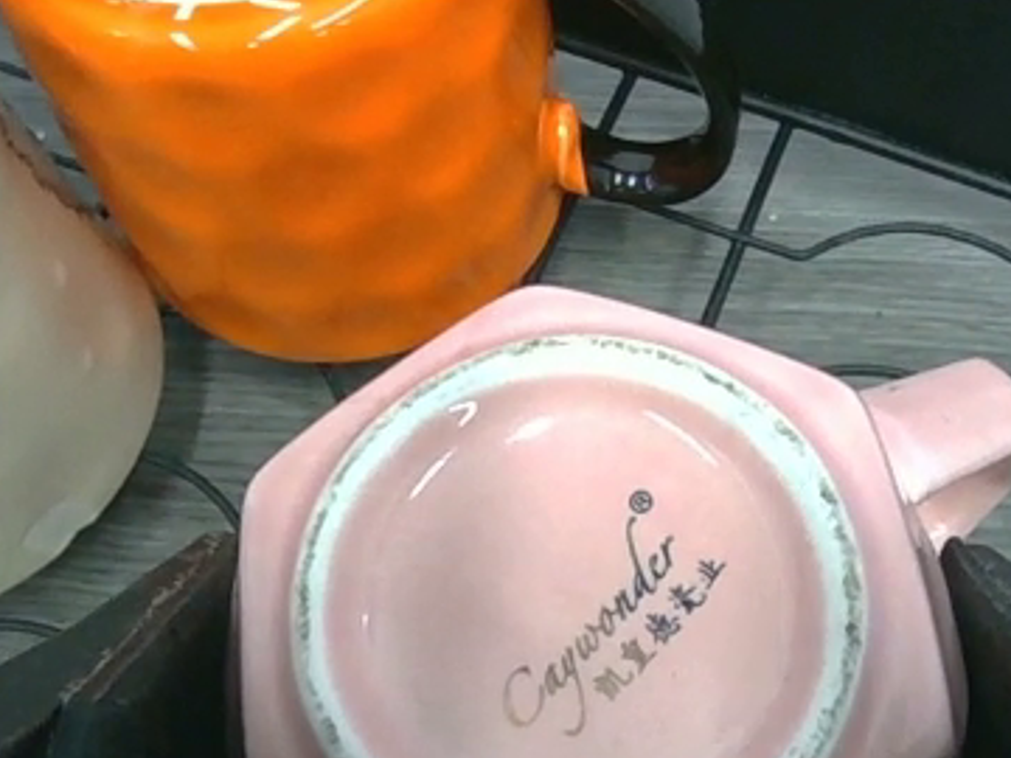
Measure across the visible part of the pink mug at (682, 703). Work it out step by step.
True span ≈ 6.7 cm
Edges: (238, 629), (955, 750)
Span in the image = √((955 - 238)² + (750 - 629)²) = 727 px
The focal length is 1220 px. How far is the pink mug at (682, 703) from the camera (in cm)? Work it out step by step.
Distance = focal length × true span / span in the image = 1220 × 6.7 / 727 = 11.2 cm
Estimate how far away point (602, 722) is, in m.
0.102
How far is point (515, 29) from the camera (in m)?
0.189
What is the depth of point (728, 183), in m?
0.269
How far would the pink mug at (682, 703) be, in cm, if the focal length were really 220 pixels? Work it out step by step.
Distance = focal length × true span / span in the image = 220 × 6.7 / 727 = 2.0 cm
